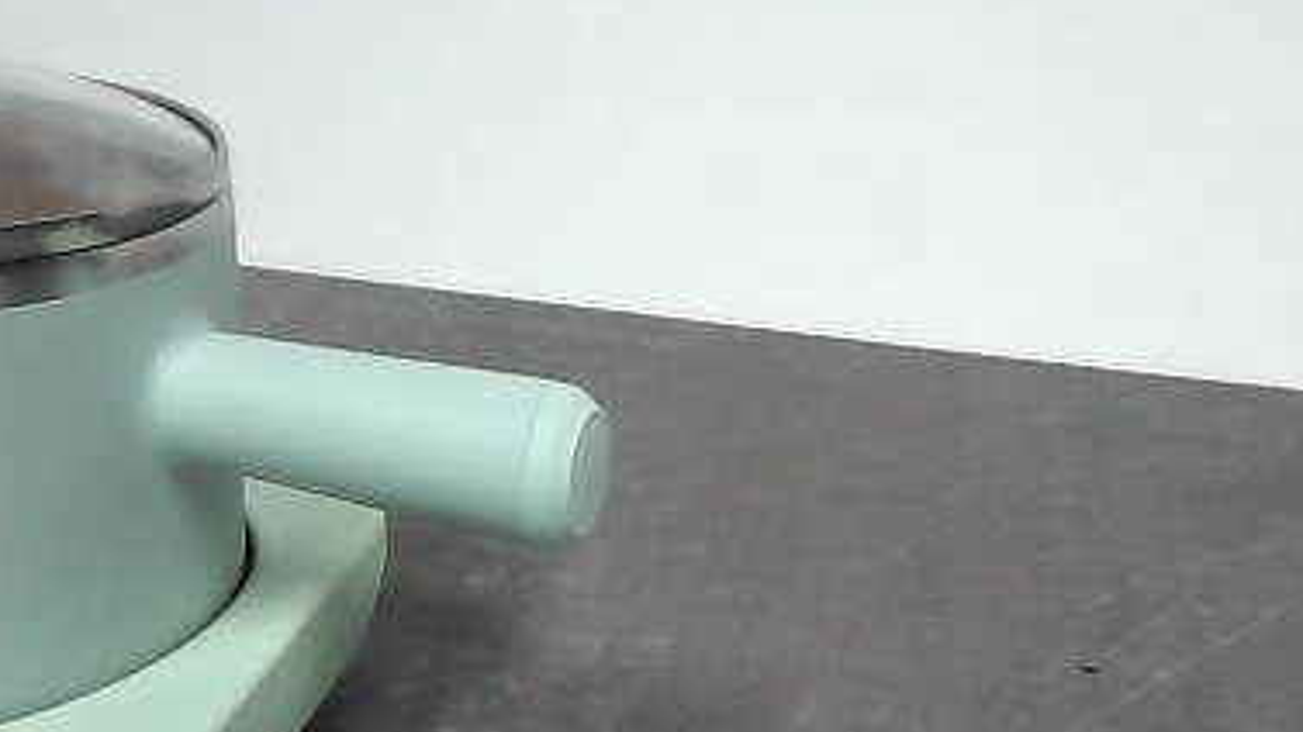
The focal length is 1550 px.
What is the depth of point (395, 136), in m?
0.72
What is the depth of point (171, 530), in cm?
31.3
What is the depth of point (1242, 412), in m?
0.69
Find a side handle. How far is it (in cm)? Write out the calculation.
Pixel: (471, 447)
Opposite edges: (157, 375), (609, 475)
Size in the image = sqrt((609 - 157)^2 + (475 - 375)^2) = 463 px
Physical size ≈ 8.7 cm
Distance from the camera = focal length * physical size / size in the image = 1550 * 8.7 / 463 = 29.1 cm
